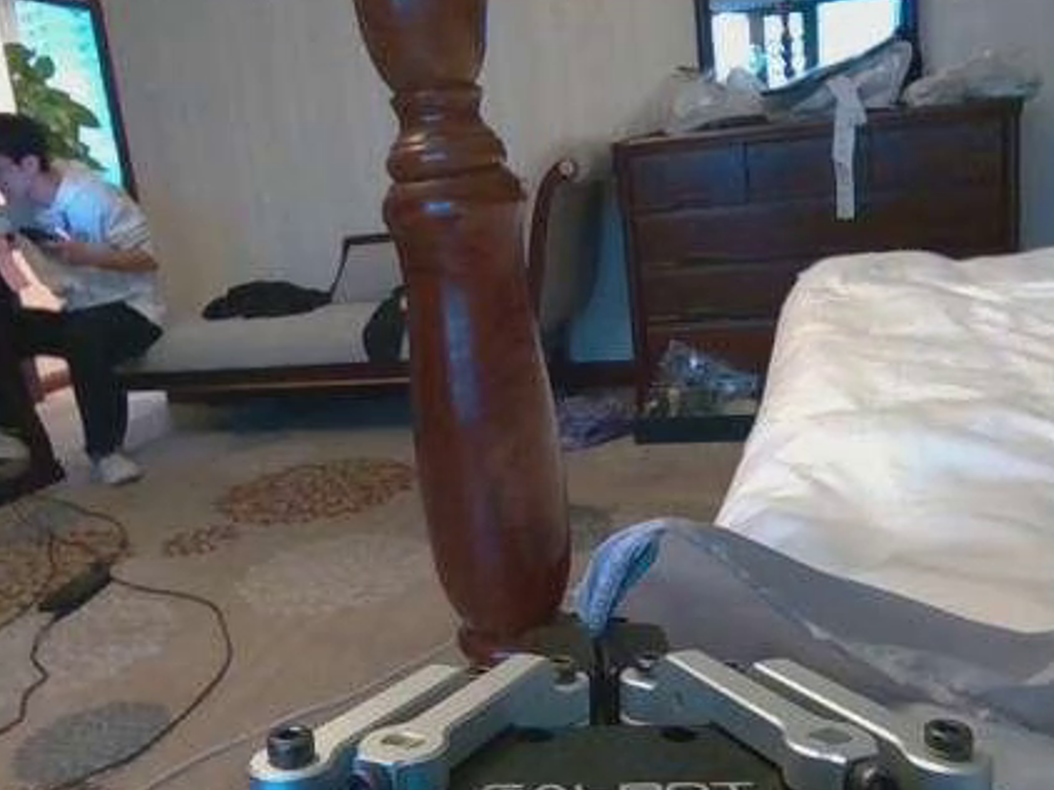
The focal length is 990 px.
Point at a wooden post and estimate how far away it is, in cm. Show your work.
Location: (460, 278)
Endpoints: (392, 238), (523, 219)
Size in the image = sqrt((523 - 392)**2 + (238 - 219)**2) = 132 px
Physical size ~ 8.3 cm
Distance = focal length * physical size / size in the image = 990 * 8.3 / 132 = 62.2 cm
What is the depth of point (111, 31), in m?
3.97
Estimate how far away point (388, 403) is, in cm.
385.0
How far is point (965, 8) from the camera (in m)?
3.12
